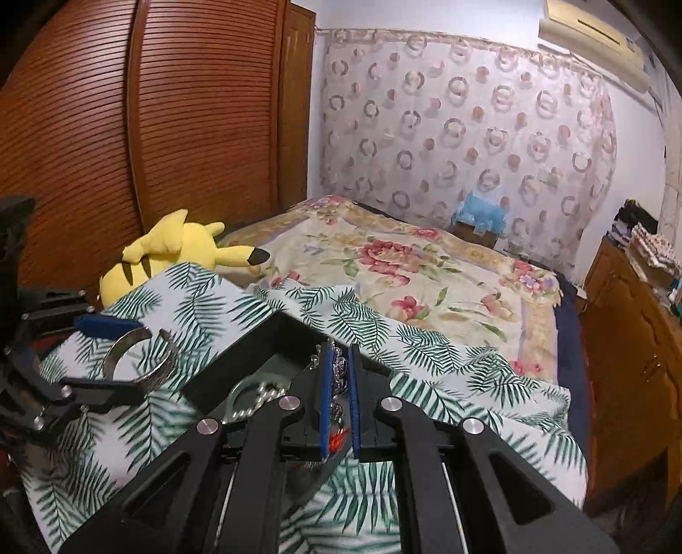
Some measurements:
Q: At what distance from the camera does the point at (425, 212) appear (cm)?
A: The point at (425, 212) sits about 190 cm away.
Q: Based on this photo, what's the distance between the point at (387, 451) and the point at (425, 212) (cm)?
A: ~205 cm
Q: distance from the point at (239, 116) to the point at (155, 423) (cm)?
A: It's about 118 cm.
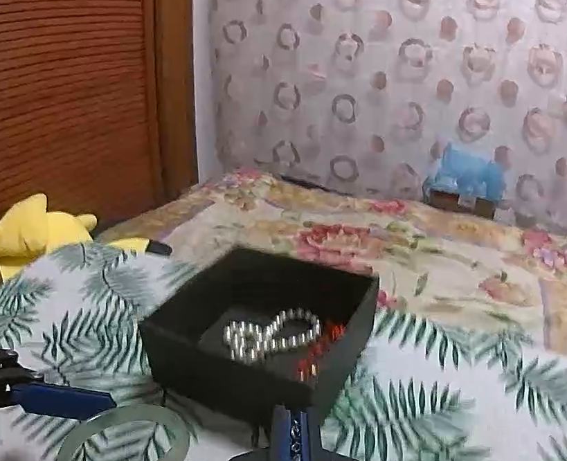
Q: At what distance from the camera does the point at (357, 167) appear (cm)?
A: The point at (357, 167) sits about 220 cm away.
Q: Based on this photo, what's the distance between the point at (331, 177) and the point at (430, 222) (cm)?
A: ~101 cm
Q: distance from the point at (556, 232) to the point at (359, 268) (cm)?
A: It's about 135 cm.
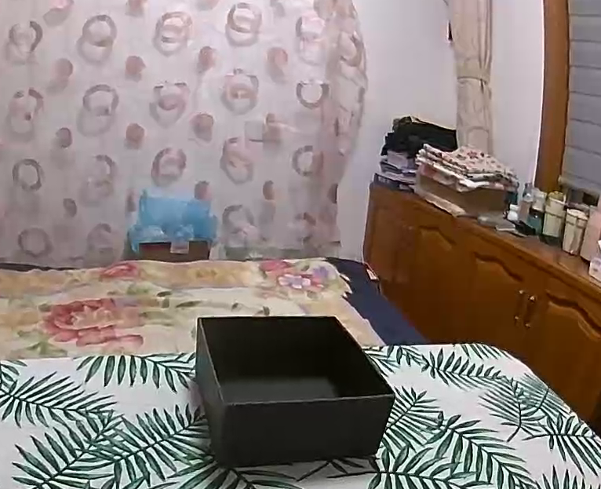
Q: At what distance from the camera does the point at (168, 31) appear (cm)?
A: The point at (168, 31) sits about 198 cm away.
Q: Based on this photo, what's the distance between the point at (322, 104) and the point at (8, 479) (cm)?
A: ~220 cm
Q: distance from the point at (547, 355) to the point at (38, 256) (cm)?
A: It's about 211 cm.
